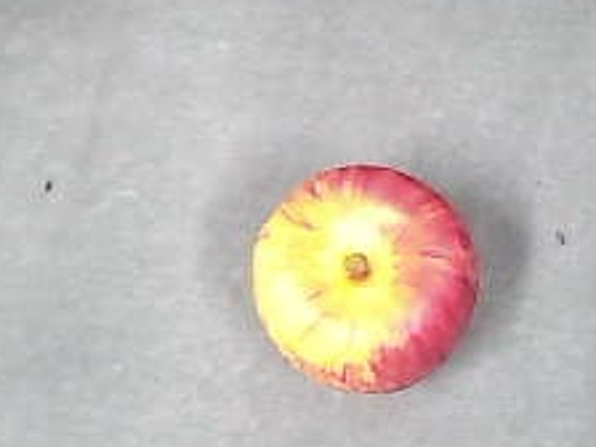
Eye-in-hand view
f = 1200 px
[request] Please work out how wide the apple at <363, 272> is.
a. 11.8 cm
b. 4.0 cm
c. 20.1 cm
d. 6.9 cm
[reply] d
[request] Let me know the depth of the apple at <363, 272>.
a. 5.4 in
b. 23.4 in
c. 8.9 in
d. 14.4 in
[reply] d
